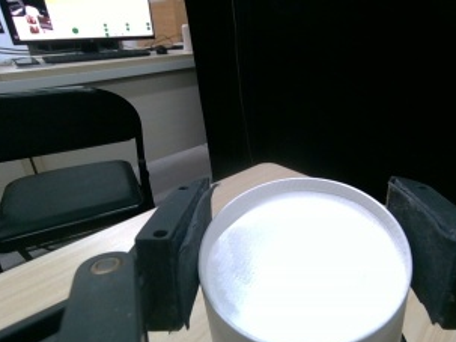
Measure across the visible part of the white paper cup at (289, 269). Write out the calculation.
Actual size ≈ 5.0 cm
Edges: (199, 269), (411, 269)
Size in the image = 411 - 199 = 212 px
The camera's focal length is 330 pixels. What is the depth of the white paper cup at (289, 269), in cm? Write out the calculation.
Distance from the camera = focal length * actual size / size in the image = 330 * 5.0 / 212 = 7.8 cm
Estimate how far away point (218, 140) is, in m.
1.48
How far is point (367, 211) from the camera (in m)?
0.09
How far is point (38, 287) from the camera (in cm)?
34.8
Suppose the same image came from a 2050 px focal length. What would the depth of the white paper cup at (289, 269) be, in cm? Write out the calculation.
Distance from the camera = focal length * actual size / size in the image = 2050 * 5.0 / 212 = 48.3 cm
